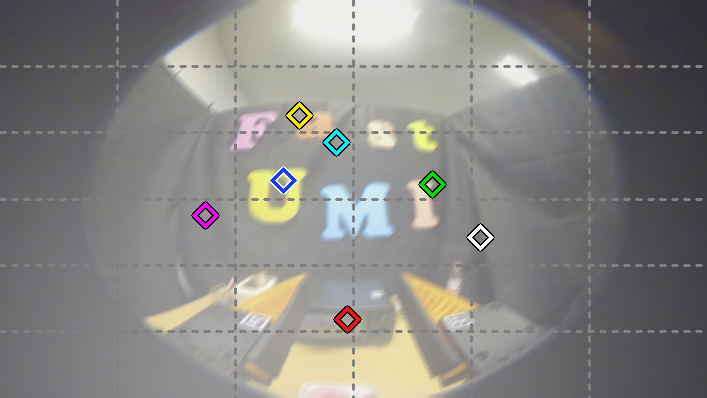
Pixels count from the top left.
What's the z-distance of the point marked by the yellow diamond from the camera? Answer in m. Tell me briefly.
Estimated at 0.996 metres.
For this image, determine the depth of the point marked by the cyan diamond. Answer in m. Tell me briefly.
Roughly 0.979 metres from the viewpoint.
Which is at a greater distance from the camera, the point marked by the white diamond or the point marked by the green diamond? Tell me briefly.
The point marked by the green diamond, by depth.
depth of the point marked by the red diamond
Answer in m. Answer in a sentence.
It's about 0.345 metres away.
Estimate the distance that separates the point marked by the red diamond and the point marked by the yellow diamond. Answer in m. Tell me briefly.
Just about 1.232 metres.
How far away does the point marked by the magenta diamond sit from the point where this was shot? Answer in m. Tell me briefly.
Somewhere near 0.750 metres.
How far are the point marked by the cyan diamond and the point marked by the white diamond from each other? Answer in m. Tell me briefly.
Estimated: 1.019 metres.
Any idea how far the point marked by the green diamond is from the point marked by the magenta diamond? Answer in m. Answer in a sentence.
They're about 1.333 metres apart.
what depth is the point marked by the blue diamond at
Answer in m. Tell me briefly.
0.879 metres, roughly.
